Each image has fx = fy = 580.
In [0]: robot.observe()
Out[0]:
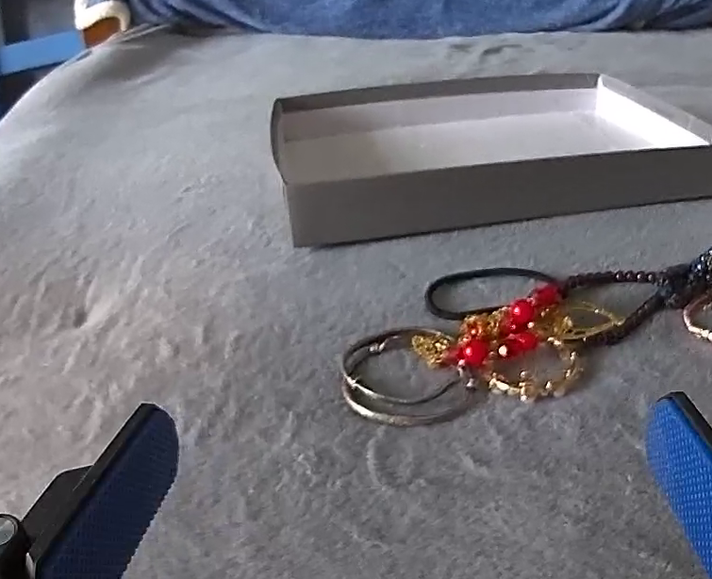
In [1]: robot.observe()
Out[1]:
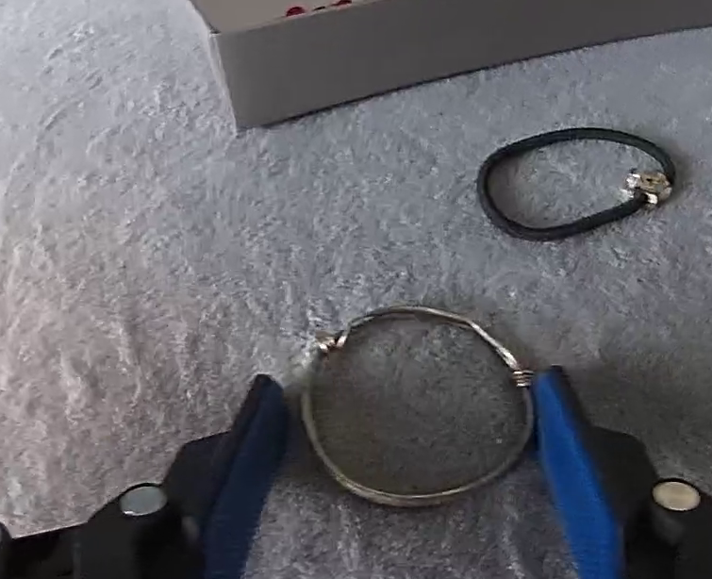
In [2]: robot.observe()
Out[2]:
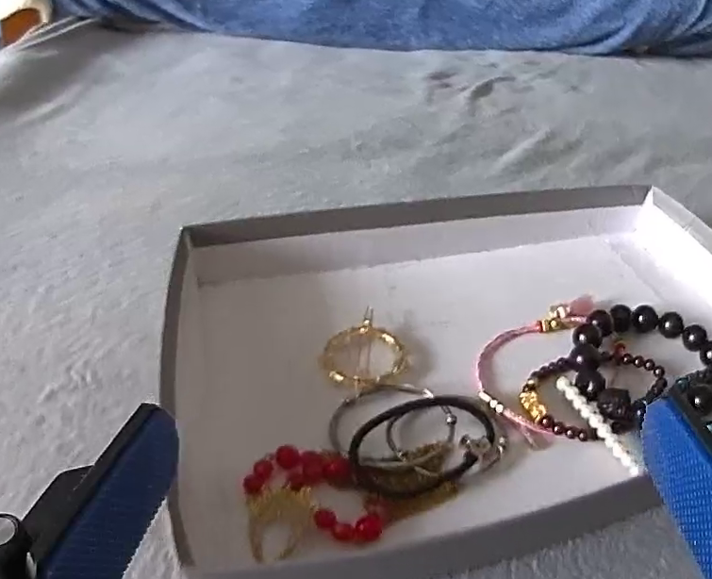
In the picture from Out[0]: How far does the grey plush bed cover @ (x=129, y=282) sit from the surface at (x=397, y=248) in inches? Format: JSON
{"answer_in": 5.6}
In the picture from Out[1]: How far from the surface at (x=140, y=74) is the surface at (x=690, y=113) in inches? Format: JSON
{"answer_in": 8.1}
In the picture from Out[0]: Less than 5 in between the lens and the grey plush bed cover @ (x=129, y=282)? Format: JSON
{"answer": false}
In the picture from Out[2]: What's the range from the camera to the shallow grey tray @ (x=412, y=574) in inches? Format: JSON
{"answer_in": 6.6}
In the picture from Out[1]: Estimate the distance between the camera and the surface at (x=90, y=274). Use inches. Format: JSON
{"answer_in": 5.8}
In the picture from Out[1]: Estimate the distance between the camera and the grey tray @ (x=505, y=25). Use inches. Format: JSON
{"answer_in": 6.9}
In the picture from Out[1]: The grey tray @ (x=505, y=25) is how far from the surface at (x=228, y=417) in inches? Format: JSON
{"answer_in": 5.8}
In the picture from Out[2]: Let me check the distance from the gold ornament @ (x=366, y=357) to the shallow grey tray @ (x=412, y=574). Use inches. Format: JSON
{"answer_in": 4.5}
